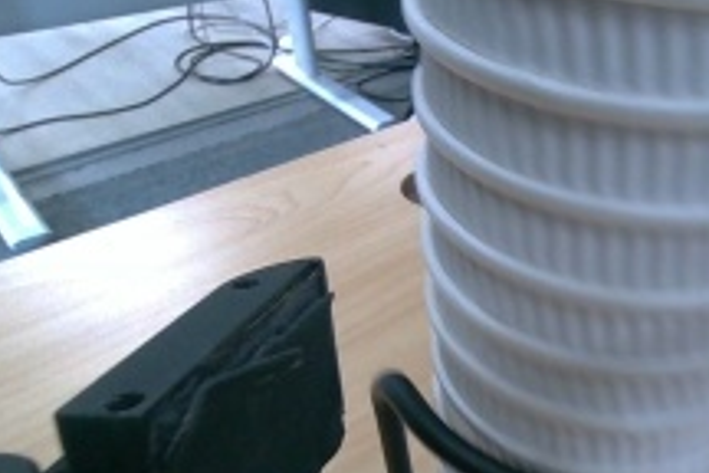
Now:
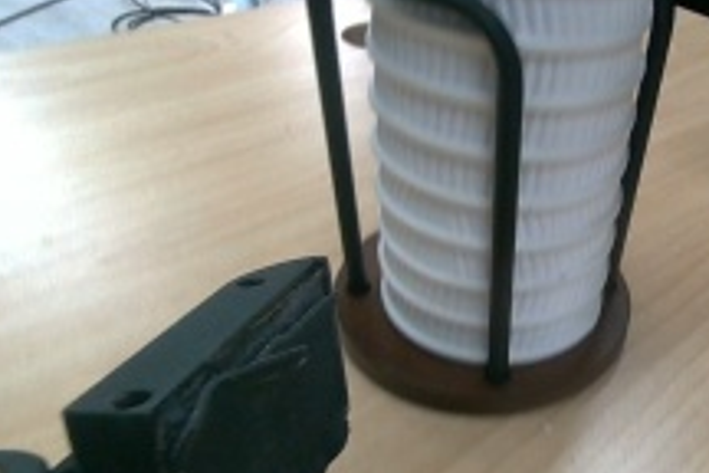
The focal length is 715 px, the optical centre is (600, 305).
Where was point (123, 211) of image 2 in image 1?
hidden
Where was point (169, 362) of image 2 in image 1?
on the gripper
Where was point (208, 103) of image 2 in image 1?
hidden
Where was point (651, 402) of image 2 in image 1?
out of view
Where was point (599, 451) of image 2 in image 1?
out of view
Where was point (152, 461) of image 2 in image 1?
on the gripper
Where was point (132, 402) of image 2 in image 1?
on the gripper
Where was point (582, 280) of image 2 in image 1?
out of view
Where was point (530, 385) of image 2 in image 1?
out of view
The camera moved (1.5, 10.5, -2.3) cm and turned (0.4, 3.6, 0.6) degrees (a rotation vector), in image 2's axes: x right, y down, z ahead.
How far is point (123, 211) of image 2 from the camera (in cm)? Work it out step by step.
Match in image 1: hidden, so can't triangulate
Depth ≈ 28.7 cm
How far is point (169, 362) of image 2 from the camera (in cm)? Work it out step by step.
Match in image 1: it moves with the camera, so can't triangulate
Depth ≈ 7.1 cm
